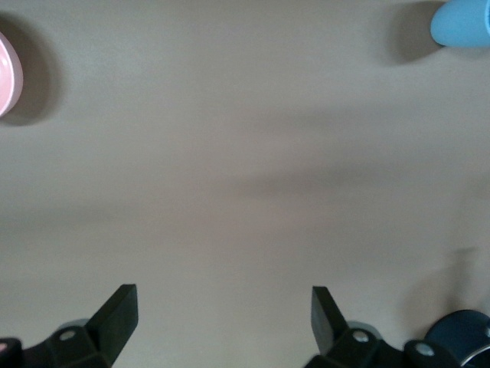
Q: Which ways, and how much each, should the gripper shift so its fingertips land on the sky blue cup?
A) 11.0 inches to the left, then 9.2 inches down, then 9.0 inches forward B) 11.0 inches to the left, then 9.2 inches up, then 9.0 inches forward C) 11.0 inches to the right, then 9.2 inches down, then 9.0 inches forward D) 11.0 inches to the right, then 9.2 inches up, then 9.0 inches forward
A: D
